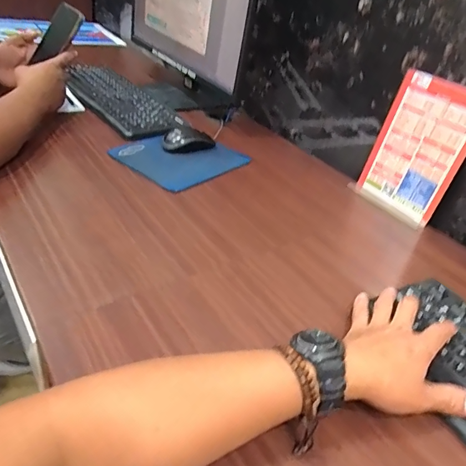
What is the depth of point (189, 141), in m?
0.73
